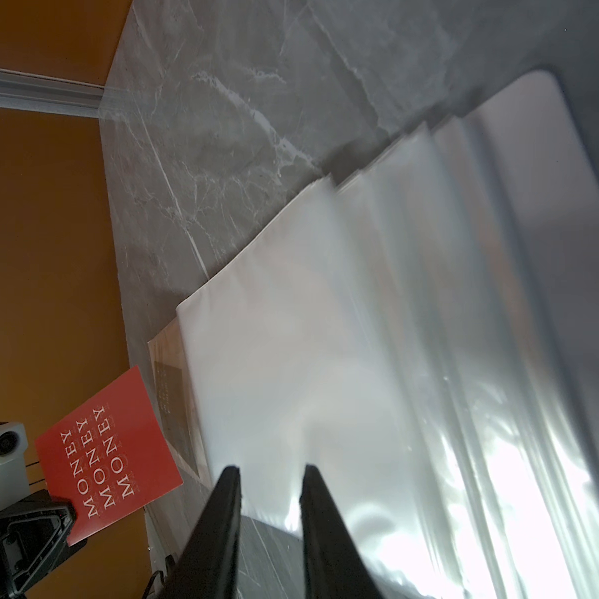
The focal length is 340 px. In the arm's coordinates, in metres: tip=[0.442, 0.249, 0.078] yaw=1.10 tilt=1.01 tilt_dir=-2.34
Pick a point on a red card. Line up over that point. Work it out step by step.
Red card: at (107, 464)
Spot straight below the gripper: (396, 422)
Gap right in the picture ≈ -0.207 m
Gap up in the picture ≈ -0.119 m
Picture right, in the arm's axes = (cos(yaw), sin(yaw)) = (cos(1.10), sin(1.10)) = (0.454, 0.891)
Picture up, in the arm's axes = (-sin(yaw), cos(yaw)) = (-0.891, 0.454)
Move = gap right · picture right + gap up · picture up = -0.207 · (0.454, 0.891) + (-0.119) · (-0.891, 0.454) = (0.012, -0.238) m
Target = tip + move = (0.442, 0.249) + (0.012, -0.238) = (0.454, 0.011) m
Distance to move = √(0.012² + (-0.238)²) = 0.238 m
Already lined up (within 0.02 m)? 0.238 ≥ 0.02, so no
